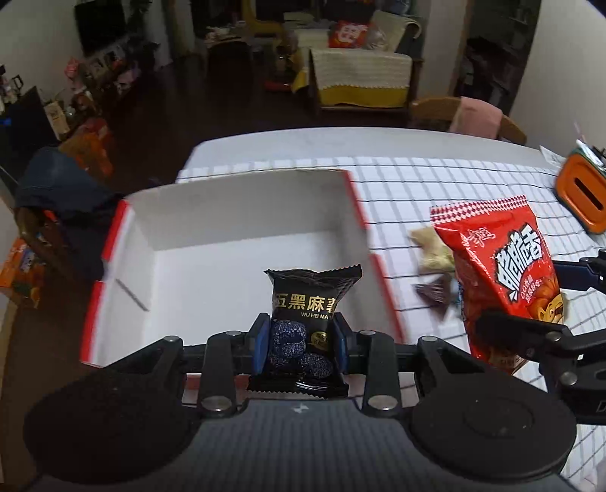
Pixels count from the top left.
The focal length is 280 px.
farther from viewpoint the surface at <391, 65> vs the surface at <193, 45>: the surface at <193, 45>
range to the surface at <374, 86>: 5.6 feet
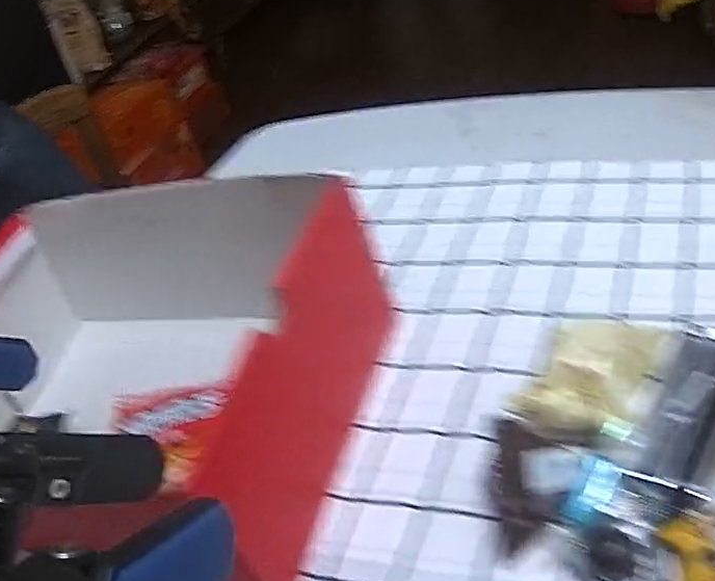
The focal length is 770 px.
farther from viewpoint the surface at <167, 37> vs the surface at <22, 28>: the surface at <167, 37>
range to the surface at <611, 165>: 1.8 feet
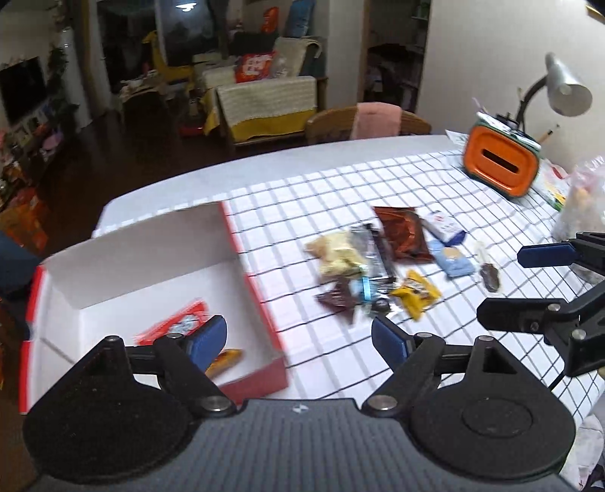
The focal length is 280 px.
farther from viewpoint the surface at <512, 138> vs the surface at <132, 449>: the surface at <512, 138>
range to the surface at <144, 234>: 1.1 feet
